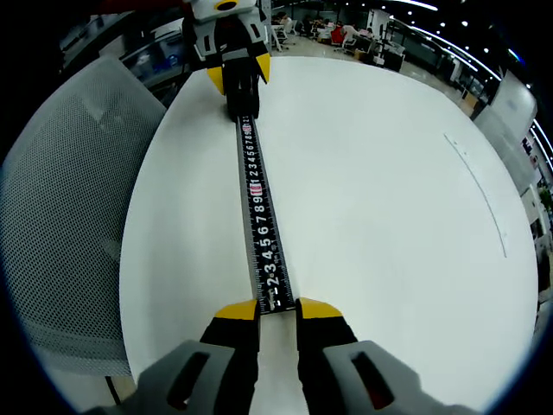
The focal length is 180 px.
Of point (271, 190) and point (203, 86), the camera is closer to point (271, 190).
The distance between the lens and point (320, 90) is 29.2 cm.
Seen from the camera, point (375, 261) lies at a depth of 14.3 cm.
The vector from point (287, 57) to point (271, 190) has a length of 55.3 cm.
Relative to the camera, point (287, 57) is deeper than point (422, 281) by 30.3 cm.
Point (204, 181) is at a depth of 18.2 cm.
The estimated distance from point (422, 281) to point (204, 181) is 24.8 cm.
